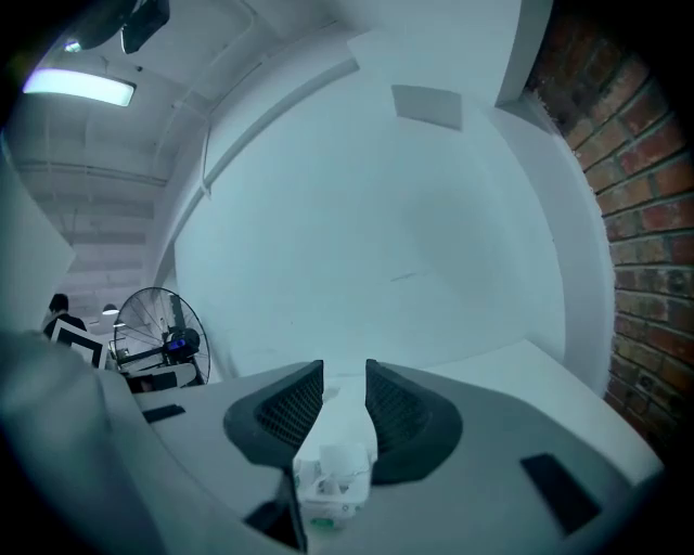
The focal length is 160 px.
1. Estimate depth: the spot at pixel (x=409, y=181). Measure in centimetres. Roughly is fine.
44 centimetres
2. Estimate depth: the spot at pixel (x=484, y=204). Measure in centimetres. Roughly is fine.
37 centimetres
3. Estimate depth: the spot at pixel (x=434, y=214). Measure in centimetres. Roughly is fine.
42 centimetres
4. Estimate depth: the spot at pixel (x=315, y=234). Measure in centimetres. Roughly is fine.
57 centimetres
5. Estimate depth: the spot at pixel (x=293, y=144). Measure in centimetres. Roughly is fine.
60 centimetres
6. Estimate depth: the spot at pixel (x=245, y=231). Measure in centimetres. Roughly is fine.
73 centimetres
